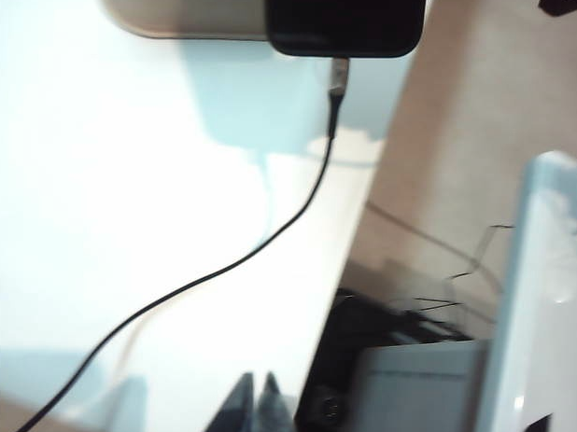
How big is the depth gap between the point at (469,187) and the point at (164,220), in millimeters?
Approximately 1013 mm.
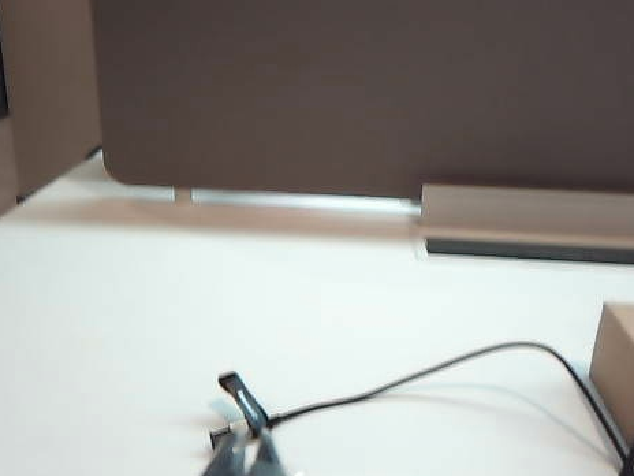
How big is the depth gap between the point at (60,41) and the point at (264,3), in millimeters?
Approximately 1867 mm.
